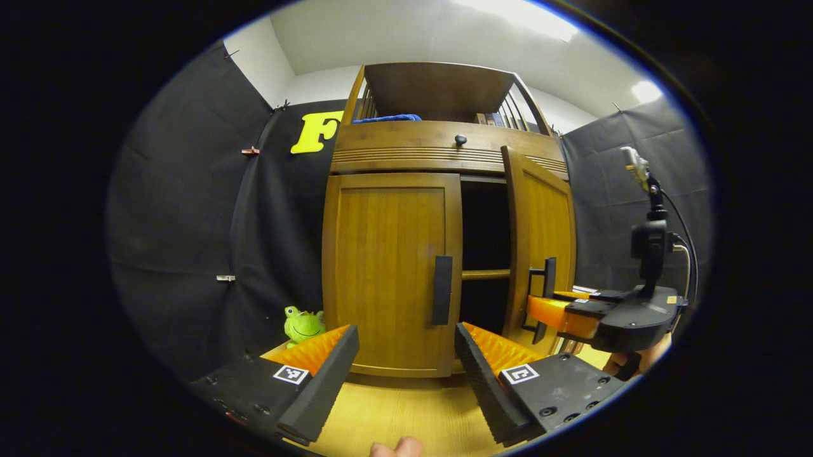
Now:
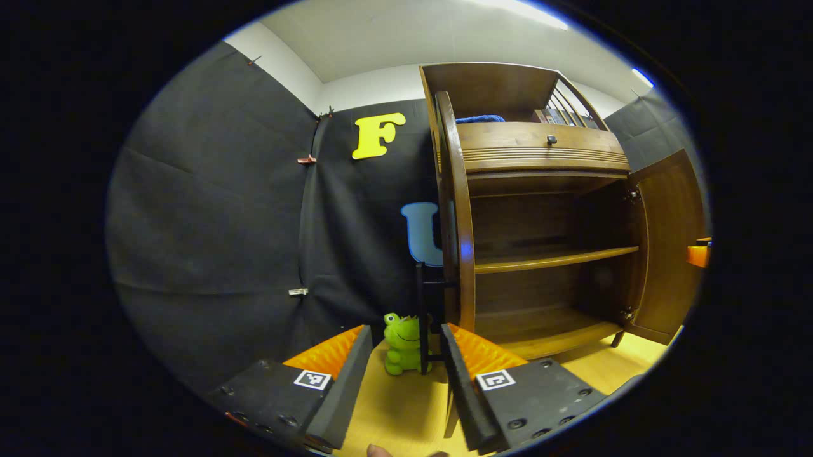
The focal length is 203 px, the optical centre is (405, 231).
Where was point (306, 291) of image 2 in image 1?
[233, 278]
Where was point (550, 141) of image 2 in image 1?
[459, 141]
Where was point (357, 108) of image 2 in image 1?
[311, 103]
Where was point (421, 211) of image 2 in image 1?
hidden
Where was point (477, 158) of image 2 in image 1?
[371, 158]
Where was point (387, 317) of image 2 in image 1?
[287, 310]
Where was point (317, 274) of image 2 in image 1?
[245, 263]
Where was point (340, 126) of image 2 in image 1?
[288, 120]
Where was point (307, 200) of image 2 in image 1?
[243, 190]
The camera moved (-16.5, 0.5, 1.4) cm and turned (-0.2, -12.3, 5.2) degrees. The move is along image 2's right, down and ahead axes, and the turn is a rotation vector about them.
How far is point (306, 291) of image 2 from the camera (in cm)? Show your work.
Same point in image 1: (233, 278)
Lens distortion: too large to triangulate
Depth by eye ≈ 82.5 cm
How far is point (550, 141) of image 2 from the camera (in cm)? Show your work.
Same point in image 1: (459, 141)
Lens distortion: too large to triangulate
Depth by eye ≈ 34.6 cm
